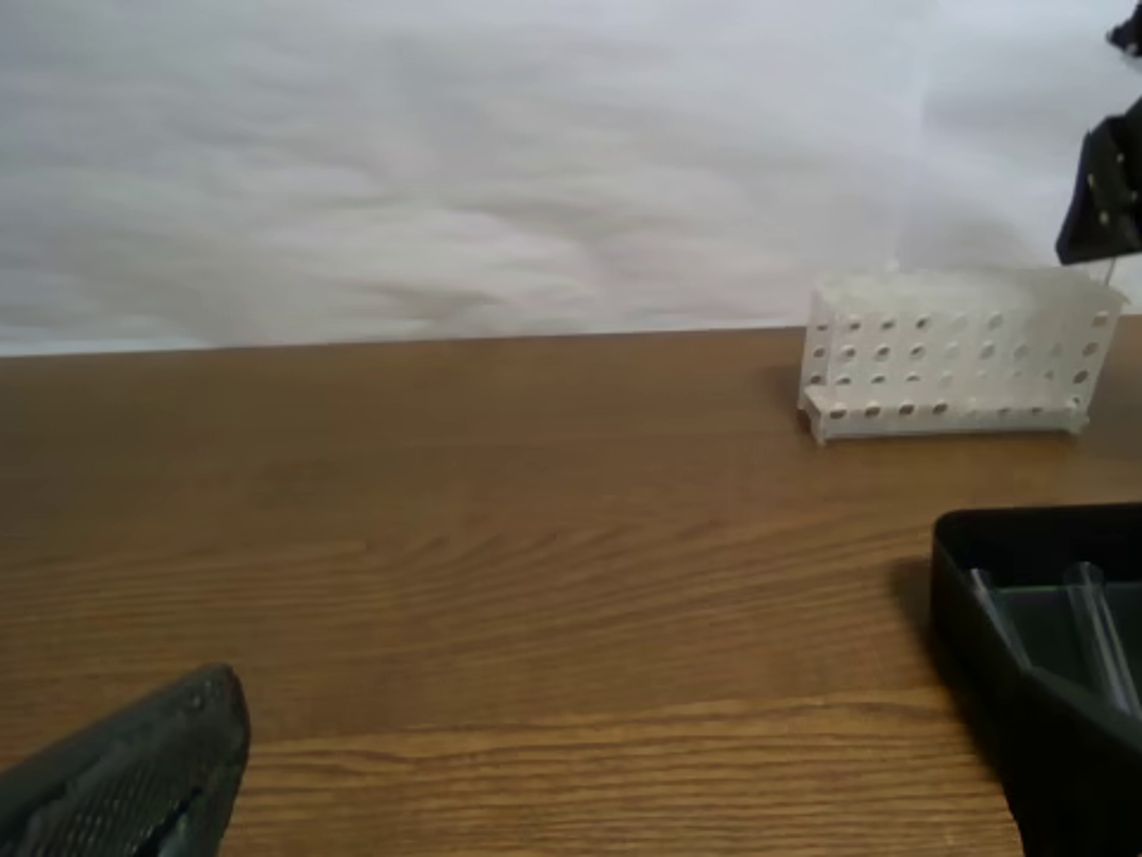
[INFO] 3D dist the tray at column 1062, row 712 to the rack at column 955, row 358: 0.43 metres.
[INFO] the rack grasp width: 0.10 metres.
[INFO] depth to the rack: 0.47 metres.
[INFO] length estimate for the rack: 0.19 metres.
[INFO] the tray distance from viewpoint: 0.08 metres.
